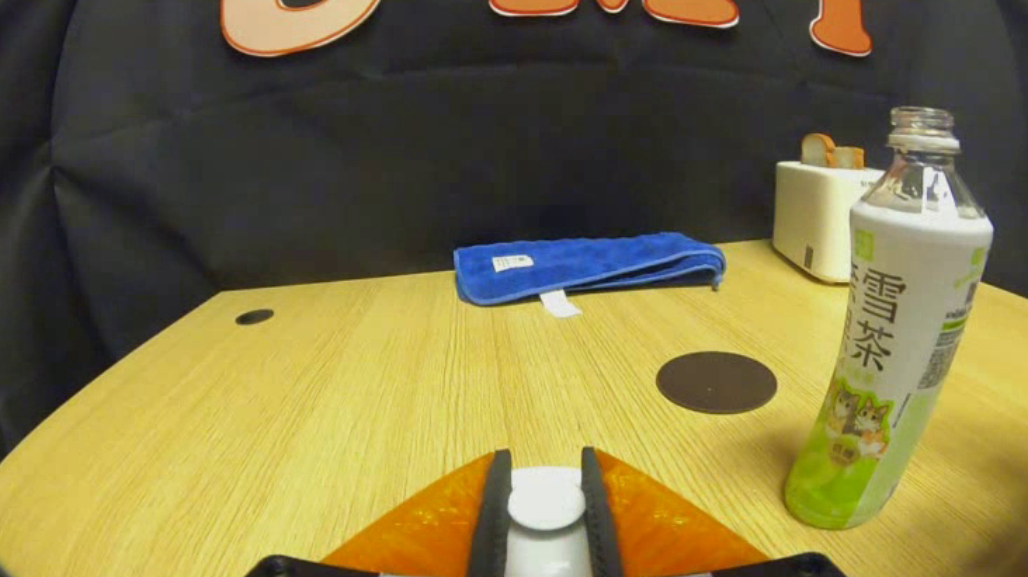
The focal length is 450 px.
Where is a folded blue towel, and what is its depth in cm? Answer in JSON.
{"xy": [586, 266], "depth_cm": 58.8}
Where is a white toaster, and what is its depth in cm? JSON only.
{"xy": [816, 214], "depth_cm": 49.1}
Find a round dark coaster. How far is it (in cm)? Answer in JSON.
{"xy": [716, 382], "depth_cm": 32.9}
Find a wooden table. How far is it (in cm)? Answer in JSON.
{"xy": [313, 417], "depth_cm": 30.9}
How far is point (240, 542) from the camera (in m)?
0.17
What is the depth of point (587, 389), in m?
0.35
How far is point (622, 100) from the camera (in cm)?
59.0
